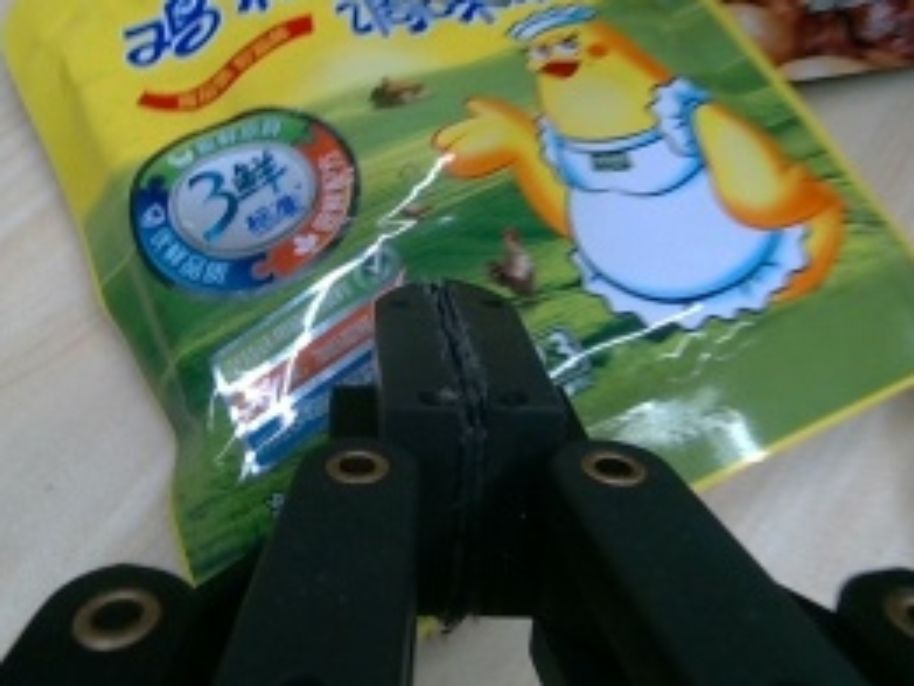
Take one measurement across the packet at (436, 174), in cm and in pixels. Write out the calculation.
Real span ≈ 14.2 cm
Endpoints: (103, 295), (761, 57)
Span in pixels = √((761 − 103)² + (295 − 57)²) = 700 px
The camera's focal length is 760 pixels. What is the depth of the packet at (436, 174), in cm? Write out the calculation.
Distance from the camera = focal length × real span ÷ span in pixels = 760 × 14.2 ÷ 700 = 15.4 cm
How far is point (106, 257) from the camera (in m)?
0.143
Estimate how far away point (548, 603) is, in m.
0.074
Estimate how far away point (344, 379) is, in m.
0.118
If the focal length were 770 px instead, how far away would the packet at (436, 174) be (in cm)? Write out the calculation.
Distance from the camera = focal length × real span ÷ span in pixels = 770 × 14.2 ÷ 700 = 15.6 cm
